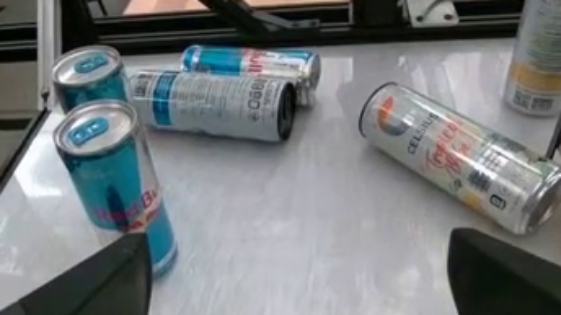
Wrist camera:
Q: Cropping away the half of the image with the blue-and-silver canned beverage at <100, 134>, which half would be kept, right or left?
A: Right.
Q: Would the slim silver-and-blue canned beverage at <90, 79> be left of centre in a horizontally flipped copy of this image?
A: No.
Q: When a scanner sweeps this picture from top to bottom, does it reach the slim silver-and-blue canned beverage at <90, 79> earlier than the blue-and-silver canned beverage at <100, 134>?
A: Yes.
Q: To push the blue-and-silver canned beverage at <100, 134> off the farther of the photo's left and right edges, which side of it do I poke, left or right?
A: Left.
